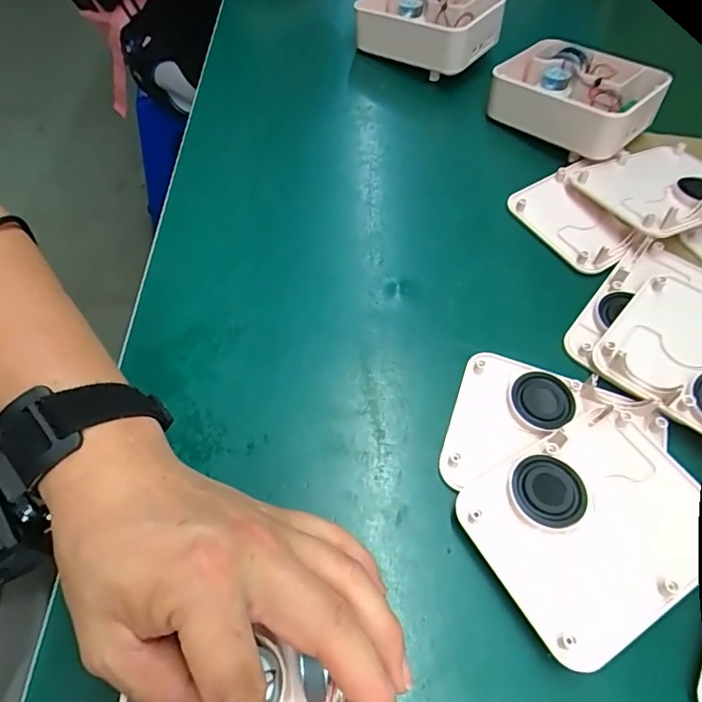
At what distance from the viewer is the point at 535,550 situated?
0.259 metres

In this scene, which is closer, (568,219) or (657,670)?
(657,670)

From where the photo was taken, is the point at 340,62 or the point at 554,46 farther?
the point at 340,62

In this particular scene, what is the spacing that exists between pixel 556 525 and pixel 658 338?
0.155 meters

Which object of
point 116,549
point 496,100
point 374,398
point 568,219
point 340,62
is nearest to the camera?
point 116,549

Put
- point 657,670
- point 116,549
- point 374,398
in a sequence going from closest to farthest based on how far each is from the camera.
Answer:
1. point 116,549
2. point 657,670
3. point 374,398

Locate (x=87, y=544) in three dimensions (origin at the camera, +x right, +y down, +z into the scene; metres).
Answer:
(-0.099, 0.072, 0.188)

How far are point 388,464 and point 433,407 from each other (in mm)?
48

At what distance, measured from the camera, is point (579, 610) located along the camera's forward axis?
9.55 inches

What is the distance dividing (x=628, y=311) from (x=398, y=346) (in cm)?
16.1

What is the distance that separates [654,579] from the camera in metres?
0.251

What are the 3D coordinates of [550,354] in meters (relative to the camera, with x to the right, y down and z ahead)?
(0.136, 0.003, 0.343)

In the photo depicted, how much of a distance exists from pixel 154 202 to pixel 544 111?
90.6 centimetres

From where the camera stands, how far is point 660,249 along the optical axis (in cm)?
37.6

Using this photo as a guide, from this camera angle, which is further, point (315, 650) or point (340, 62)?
point (340, 62)

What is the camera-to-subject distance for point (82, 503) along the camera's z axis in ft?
0.654

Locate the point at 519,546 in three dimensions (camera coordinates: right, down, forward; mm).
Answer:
(87, 101, 259)

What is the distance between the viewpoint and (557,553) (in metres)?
0.258

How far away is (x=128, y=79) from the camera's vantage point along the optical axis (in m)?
0.915

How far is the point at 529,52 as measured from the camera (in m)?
0.477

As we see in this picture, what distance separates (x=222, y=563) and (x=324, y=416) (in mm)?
140

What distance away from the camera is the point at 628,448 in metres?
0.293

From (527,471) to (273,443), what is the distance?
146 millimetres
